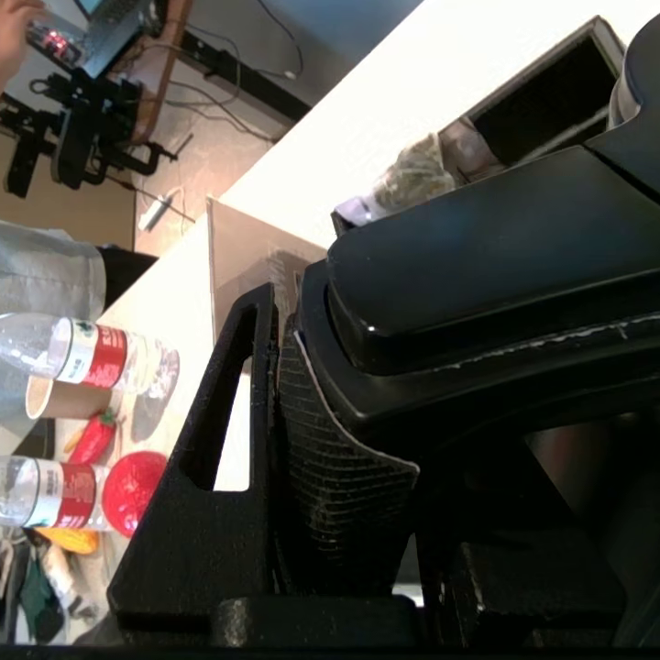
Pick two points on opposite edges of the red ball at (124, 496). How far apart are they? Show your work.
Physical span ≈ 7.2 cm
Edge pixels: (111, 525), (146, 451)
Apparent span = √((146 - 111)² + (525 - 451)²) = 82 px
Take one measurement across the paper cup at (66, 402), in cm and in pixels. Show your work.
Physical span ≈ 9.7 cm
Edge pixels: (24, 396), (103, 409)
Apparent span = √((103 - 24)² + (409 - 396)²) = 80 px
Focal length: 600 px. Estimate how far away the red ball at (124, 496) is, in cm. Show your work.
Distance from the camera = focal length · physical span / apparent span = 600 · 7.2 / 82 = 52.7 cm
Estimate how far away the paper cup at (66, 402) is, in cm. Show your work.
Distance from the camera = focal length · physical span / apparent span = 600 · 9.7 / 80 = 72.8 cm
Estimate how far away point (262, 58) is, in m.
1.539
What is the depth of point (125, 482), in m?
0.531
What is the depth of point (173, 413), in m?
0.627
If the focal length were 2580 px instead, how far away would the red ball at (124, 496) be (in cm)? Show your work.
Distance from the camera = focal length · physical span / apparent span = 2580 · 7.2 / 82 = 226.5 cm
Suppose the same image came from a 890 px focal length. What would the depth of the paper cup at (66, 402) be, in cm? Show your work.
Distance from the camera = focal length · physical span / apparent span = 890 · 9.7 / 80 = 107.9 cm
